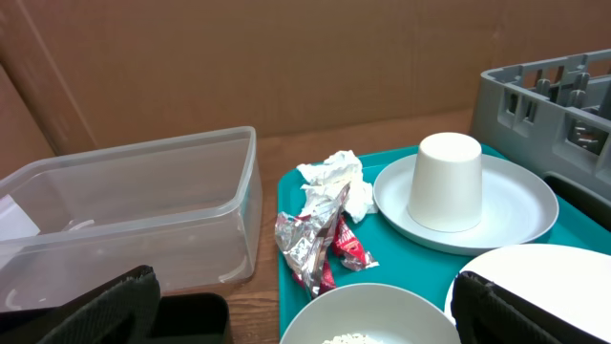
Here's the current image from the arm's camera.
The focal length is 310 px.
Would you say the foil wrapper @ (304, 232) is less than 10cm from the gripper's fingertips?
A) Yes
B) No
B) No
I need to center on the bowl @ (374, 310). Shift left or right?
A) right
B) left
A) right
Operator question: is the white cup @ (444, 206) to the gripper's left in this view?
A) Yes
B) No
B) No
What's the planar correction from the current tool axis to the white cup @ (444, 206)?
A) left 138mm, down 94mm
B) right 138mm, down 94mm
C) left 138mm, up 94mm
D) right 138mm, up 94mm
B) right 138mm, down 94mm
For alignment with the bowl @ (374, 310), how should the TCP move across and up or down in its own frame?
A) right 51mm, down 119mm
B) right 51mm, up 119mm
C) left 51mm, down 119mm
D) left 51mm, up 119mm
A) right 51mm, down 119mm
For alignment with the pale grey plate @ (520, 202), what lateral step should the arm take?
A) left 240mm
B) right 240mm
B) right 240mm
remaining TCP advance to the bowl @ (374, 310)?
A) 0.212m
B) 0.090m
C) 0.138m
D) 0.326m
B) 0.090m
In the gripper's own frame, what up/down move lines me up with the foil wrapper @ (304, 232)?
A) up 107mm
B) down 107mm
B) down 107mm
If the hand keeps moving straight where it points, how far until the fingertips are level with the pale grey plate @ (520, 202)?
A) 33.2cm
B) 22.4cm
B) 22.4cm
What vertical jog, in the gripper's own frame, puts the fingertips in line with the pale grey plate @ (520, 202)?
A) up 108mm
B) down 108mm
B) down 108mm
